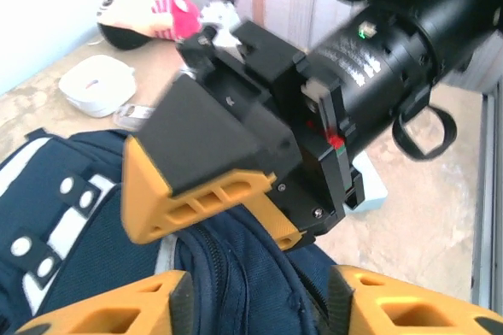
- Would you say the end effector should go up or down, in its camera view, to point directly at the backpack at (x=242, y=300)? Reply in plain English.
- In the gripper's camera frame, the direction toward the backpack at (x=242, y=300) is down.
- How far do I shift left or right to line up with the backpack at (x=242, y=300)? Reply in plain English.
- To line the gripper up with the backpack at (x=242, y=300), it needs to move 9 mm left.
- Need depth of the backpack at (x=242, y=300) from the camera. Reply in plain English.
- The photo places the backpack at (x=242, y=300) at a depth of 159 mm.
